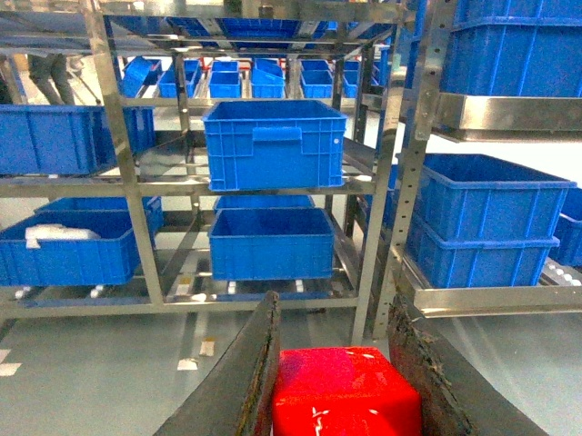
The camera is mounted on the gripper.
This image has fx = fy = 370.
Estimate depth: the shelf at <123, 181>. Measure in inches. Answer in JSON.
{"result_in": 35.9}
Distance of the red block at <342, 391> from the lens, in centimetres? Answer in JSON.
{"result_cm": 7.7}
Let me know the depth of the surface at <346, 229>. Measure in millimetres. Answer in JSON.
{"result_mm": 1774}
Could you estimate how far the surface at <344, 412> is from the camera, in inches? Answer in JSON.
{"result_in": 2.9}
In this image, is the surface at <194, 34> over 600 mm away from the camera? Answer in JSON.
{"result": true}
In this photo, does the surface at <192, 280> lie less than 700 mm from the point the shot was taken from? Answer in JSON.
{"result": false}
